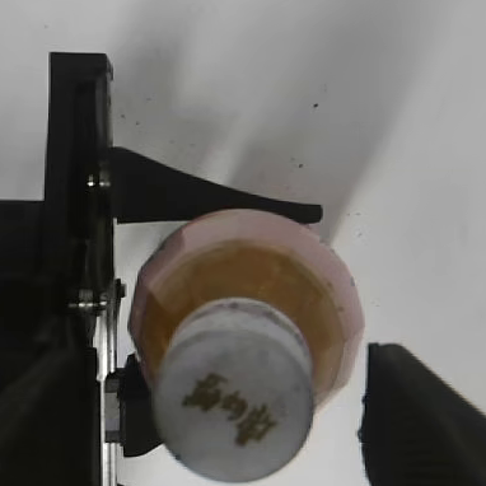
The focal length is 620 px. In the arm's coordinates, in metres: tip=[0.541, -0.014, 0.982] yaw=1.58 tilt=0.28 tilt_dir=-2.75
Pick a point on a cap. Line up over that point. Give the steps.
Cap: pixel (236, 409)
Spot straight below the gripper: (225, 394)
Gap right in the picture ~ 0.004 m
Gap up in the picture ~ 0.005 m, after correcting for the viewing angle (in raw pixels, the point is below the landing spot)
Picture right, in the arm's axes = (cos(yaw), sin(yaw)) = (cos(1.58), sin(1.58)) = (-0.009, 1.000)
Picture up, in the arm's axes = (-sin(yaw), cos(yaw)) = (-1.000, -0.009)
Move = gap right * picture right + gap up * picture up = 0.004 * (-0.009, 1.000) + 0.005 * (-1.000, -0.009) = (-0.005, 0.004) m
Target = tip + move = (0.541, -0.014) + (-0.005, 0.004) = (0.536, -0.010) m
Length of the move = sqrt((-0.005)**2 + 0.004**2) = 0.006 m
Already lined up (within 0.02 m)? 0.006 < 0.02, so yes
